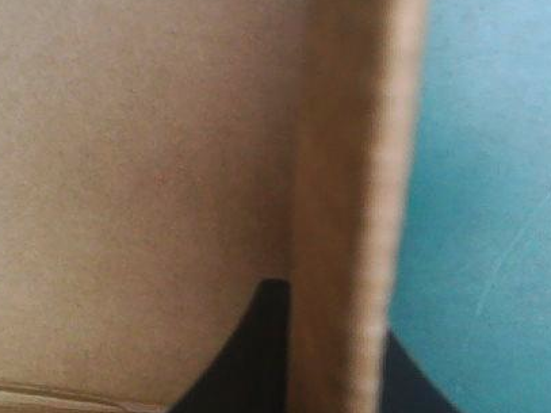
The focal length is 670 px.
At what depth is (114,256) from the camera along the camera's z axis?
0.17 m

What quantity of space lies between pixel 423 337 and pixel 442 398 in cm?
9.4

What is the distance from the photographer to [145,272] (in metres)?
0.17

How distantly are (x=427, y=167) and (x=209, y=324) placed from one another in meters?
0.07

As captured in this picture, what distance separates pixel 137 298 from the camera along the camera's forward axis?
177 mm

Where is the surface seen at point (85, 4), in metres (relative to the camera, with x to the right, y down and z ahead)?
(-0.045, -0.048, 0.157)

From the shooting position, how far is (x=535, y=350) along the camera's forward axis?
0.570 ft

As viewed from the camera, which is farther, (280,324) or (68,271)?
(68,271)

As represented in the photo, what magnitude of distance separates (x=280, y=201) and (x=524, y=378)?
0.08 meters

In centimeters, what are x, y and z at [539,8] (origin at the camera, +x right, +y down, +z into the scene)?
(6.1, -4.6, 15.1)

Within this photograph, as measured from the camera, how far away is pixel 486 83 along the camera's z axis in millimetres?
157

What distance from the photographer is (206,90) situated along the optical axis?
160 millimetres

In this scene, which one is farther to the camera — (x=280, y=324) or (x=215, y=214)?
(x=215, y=214)

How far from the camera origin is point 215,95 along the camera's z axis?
0.16 meters

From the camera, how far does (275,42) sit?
15.3 centimetres

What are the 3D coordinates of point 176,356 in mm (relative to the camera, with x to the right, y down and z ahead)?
(-26, 39, 181)

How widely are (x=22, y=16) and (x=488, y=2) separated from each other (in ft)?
0.36

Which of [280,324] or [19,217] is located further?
[19,217]

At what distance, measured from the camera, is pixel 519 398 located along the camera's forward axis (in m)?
0.18

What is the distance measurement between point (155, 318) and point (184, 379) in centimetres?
1.8
